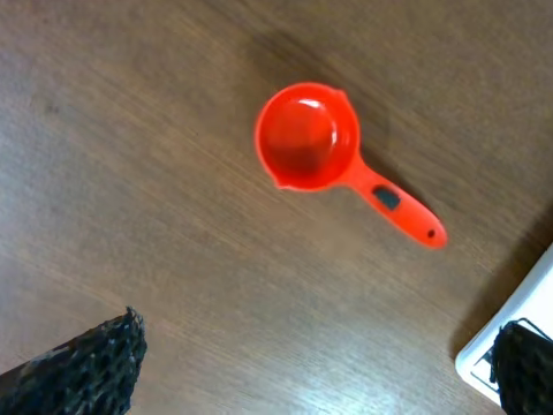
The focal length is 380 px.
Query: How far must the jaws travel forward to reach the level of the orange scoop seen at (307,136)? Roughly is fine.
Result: About 15 centimetres.
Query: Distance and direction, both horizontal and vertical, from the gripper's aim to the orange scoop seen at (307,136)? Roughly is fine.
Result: Left by 1 centimetre, then up by 1 centimetre.
